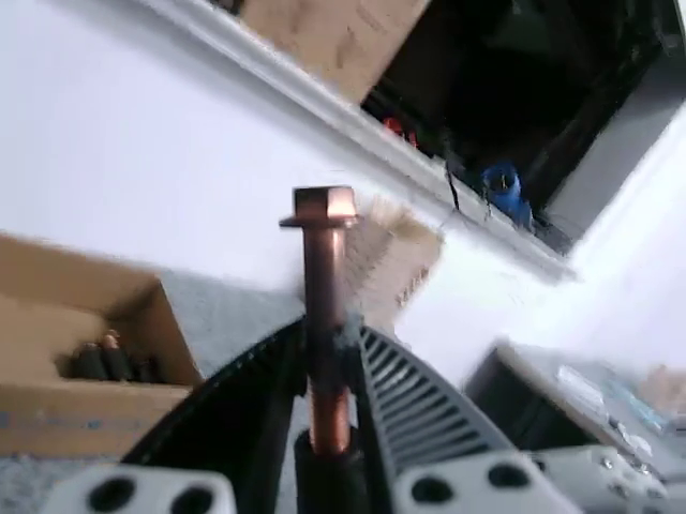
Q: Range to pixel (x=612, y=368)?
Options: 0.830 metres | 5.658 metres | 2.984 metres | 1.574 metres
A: 1.574 metres
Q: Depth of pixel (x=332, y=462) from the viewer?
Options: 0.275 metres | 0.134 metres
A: 0.134 metres
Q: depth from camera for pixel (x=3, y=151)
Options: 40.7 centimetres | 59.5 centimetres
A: 40.7 centimetres
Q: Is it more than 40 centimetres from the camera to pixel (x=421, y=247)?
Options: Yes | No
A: Yes
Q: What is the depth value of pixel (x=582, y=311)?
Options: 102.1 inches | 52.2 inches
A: 52.2 inches
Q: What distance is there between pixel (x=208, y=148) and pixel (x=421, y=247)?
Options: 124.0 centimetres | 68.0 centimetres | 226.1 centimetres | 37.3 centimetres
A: 37.3 centimetres
